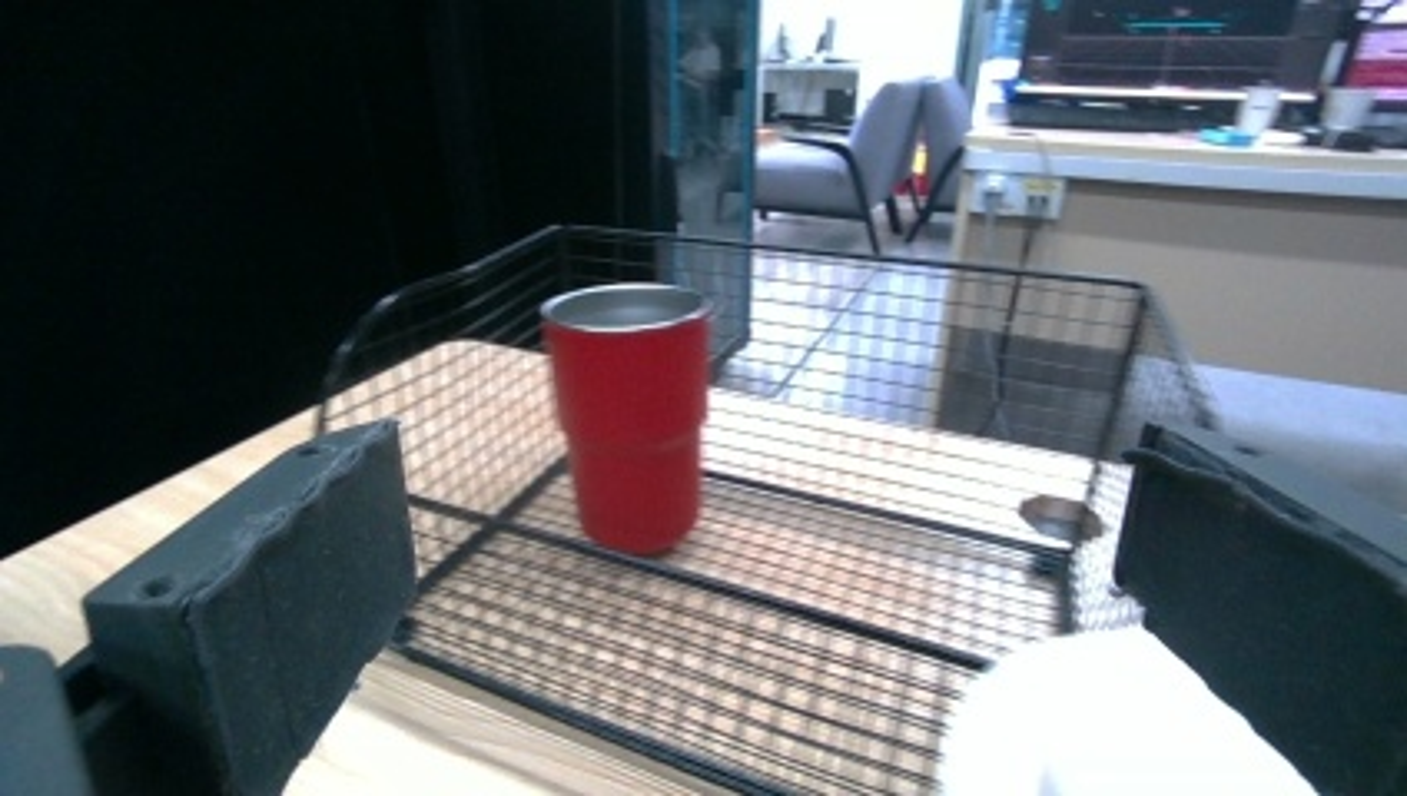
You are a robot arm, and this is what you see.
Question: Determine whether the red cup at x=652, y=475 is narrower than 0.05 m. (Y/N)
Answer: N

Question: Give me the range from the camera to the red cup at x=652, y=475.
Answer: 0.371 m

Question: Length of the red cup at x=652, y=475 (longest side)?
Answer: 0.147 m

